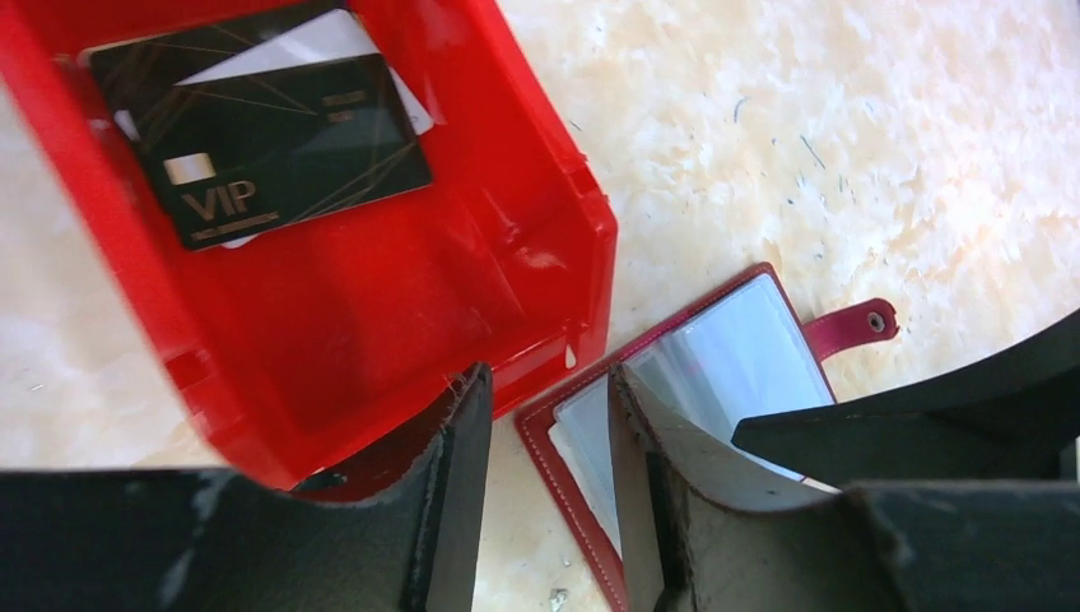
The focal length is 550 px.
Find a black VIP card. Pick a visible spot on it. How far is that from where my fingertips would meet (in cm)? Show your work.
Where the fingertips would meet: at (549, 378), depth ≈ 14.9 cm
Black VIP card: at (274, 145), depth ≈ 18.5 cm
Ahead = object depth - fingertip depth = 18.5 - 14.9 = 3.6 cm
Right of the fingertips ≈ -9.3 cm
Down from the fingertips ≈ -7.3 cm
Distance = sqrt(ahead^2 + right^2 + down^2) = sqrt(3.6^2 + (-9.3)^2 + (-7.3)^2) = 12.4 cm
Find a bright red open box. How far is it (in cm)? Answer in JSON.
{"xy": [510, 255], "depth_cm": 21.6}
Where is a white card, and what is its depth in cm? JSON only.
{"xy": [306, 43], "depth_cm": 19.4}
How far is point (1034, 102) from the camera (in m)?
0.42
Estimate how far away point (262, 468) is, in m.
0.13
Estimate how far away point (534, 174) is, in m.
0.17
